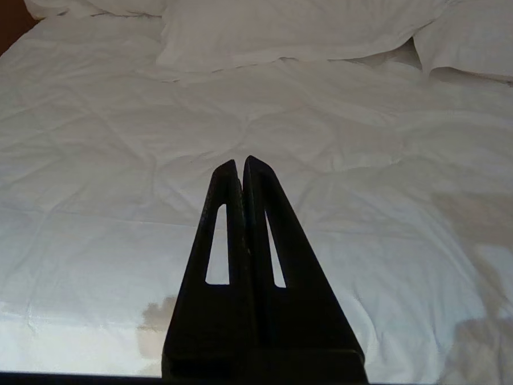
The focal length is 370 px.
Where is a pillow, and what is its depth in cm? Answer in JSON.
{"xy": [241, 21], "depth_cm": 87.1}
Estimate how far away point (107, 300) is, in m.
0.48
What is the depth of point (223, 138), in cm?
70.1
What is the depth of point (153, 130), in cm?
72.1
